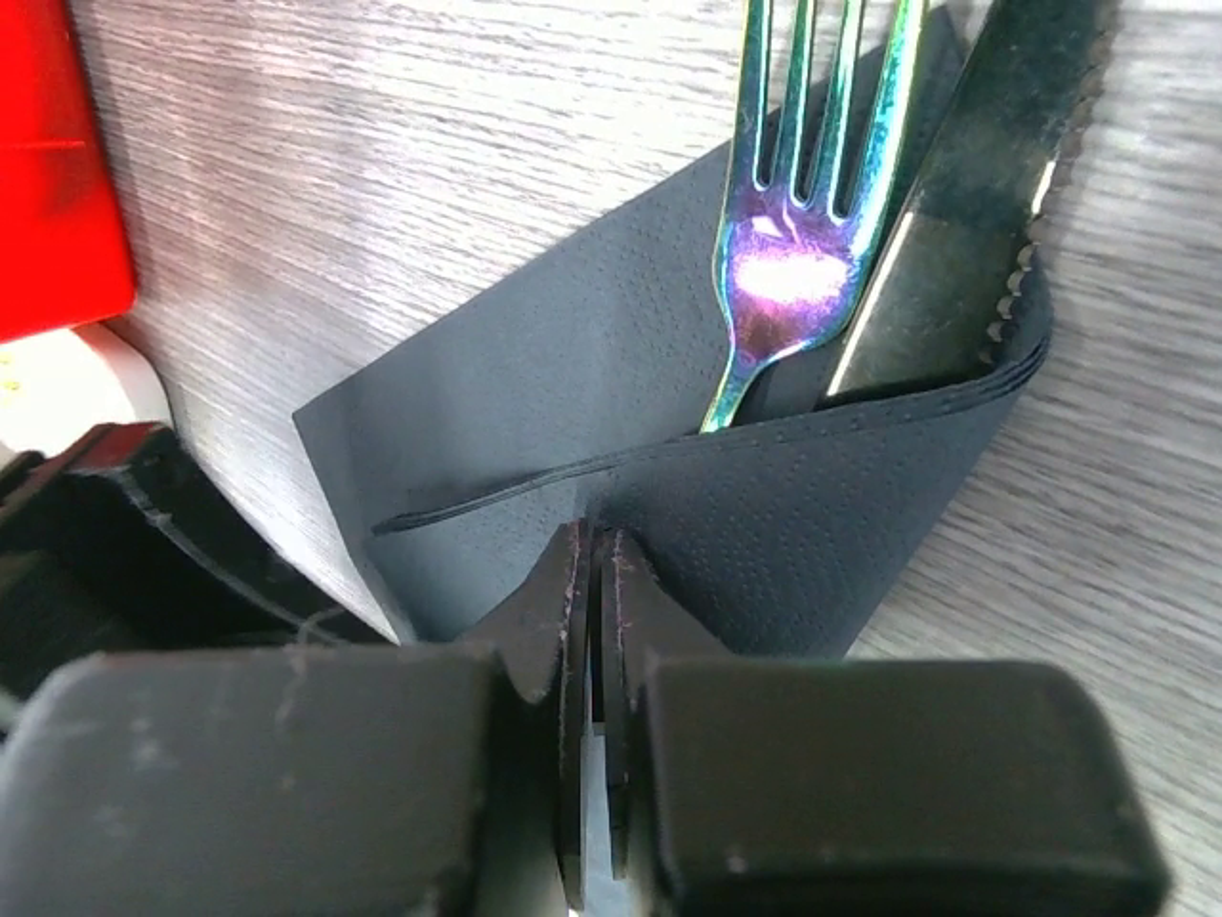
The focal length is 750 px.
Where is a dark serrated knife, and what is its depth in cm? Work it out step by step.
Position in the image: (957, 258)
Edges: (917, 177), (1037, 230)
Size in the image = √((1037 − 917)² + (230 − 177)²) = 131 px
Physical size ≈ 1.5 cm
Depth = focal length × physical size ÷ size in the image = 750 × 1.5 ÷ 131 = 8.6 cm
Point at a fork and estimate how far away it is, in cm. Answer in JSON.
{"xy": [791, 256], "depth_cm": 10.3}
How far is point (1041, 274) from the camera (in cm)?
8.8
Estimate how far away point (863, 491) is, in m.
0.10
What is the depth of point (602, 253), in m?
0.13
